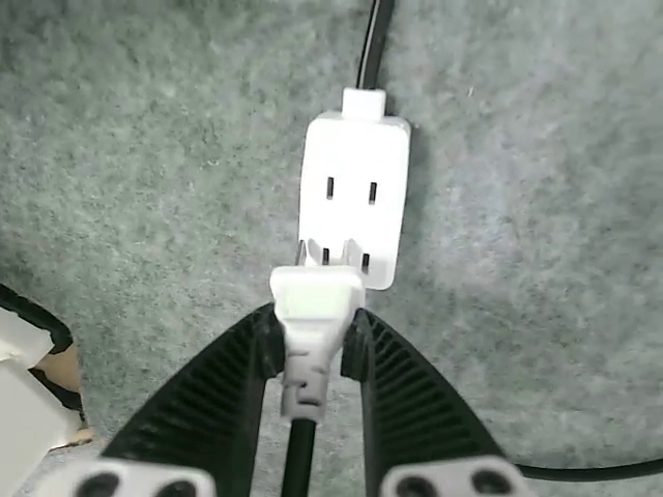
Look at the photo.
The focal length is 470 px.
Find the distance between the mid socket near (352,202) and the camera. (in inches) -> 5.2in
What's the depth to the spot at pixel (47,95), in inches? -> 6.0in
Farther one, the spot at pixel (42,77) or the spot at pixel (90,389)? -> The spot at pixel (90,389)
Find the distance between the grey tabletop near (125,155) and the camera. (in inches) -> 6.2in
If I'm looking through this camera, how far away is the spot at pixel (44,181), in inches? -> 6.7in
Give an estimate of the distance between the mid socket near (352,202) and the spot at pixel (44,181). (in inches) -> 4.7in
